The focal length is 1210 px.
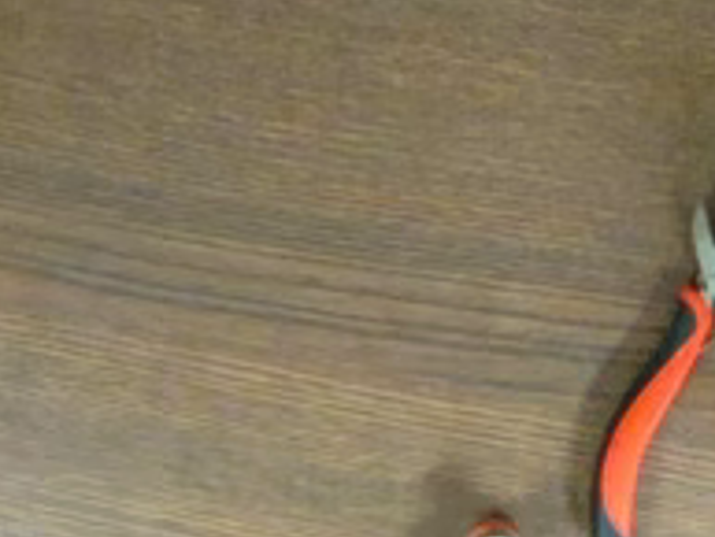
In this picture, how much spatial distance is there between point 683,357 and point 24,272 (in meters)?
0.203

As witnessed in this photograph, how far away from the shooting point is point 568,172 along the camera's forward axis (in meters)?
0.366

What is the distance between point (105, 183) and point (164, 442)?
0.082 m

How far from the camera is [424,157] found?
1.215 ft

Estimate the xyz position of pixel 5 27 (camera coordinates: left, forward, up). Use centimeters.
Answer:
(11.2, 38.3, 7.7)

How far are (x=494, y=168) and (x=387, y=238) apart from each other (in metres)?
0.039

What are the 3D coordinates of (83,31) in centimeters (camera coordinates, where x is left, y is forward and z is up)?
(8.7, 38.0, 7.6)

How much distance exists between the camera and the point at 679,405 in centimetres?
36.3

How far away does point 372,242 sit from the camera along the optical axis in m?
0.372

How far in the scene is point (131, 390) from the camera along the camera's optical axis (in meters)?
0.378

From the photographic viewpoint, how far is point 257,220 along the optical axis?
0.375 metres

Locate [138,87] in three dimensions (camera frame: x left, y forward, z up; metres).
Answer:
(0.068, 0.379, 0.058)

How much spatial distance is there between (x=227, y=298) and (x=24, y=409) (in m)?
0.072

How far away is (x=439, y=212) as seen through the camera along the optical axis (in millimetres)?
370

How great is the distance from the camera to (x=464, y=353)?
36.9 cm

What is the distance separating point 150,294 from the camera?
0.378 metres

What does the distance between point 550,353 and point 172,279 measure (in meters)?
0.118
